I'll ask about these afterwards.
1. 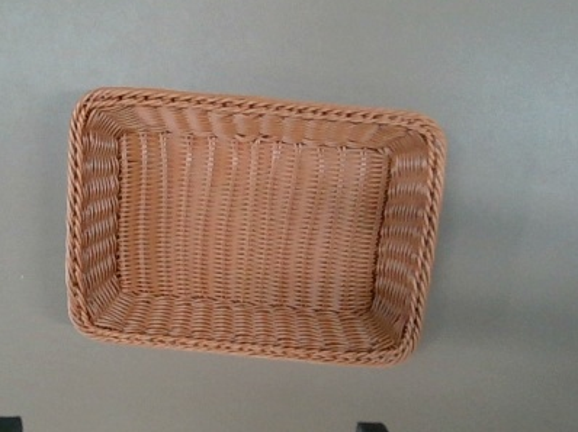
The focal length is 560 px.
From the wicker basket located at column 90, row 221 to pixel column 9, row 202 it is 0.108 metres.
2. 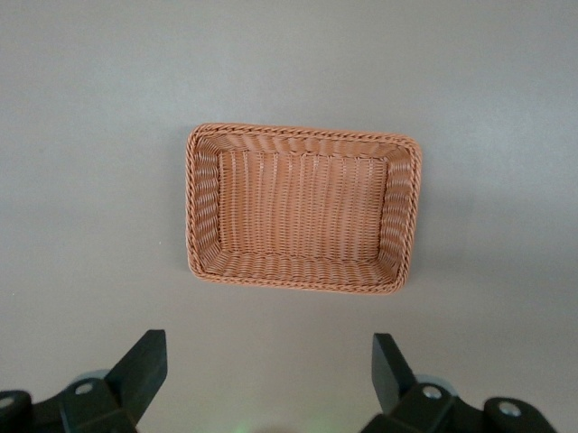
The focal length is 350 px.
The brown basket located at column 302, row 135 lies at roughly 0.508 metres from the camera.
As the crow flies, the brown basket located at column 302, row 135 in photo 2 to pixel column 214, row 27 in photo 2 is 0.223 metres.
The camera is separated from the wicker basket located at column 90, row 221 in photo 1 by 0.534 metres.
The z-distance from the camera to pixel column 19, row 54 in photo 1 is 0.546 metres.
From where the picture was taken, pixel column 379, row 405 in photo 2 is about 0.660 metres away.
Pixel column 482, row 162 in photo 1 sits 0.600 metres from the camera.
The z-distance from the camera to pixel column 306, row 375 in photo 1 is 0.621 metres.
